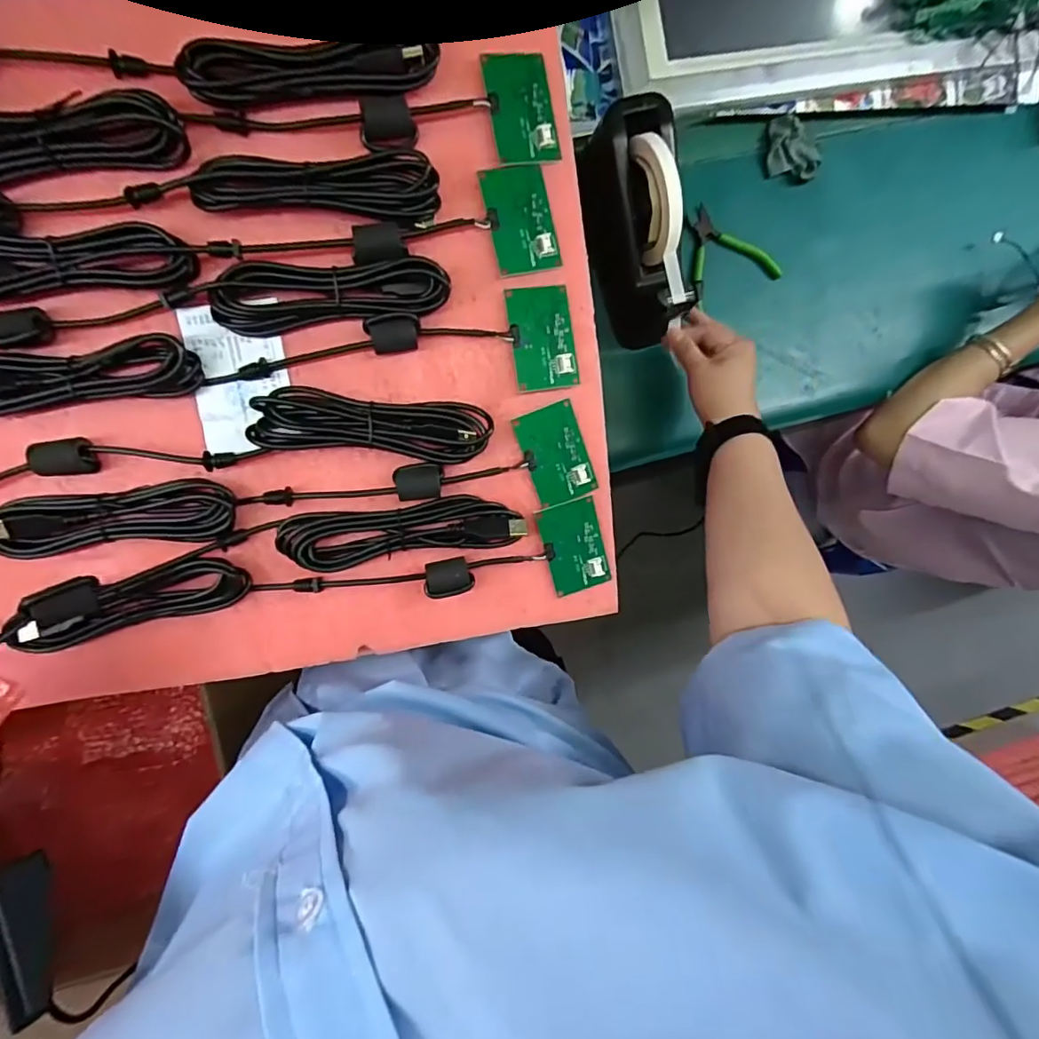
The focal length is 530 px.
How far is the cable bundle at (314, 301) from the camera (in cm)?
34.0
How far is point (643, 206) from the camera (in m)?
0.474
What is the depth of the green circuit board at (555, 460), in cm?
37.9
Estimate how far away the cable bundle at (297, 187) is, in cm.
33.0
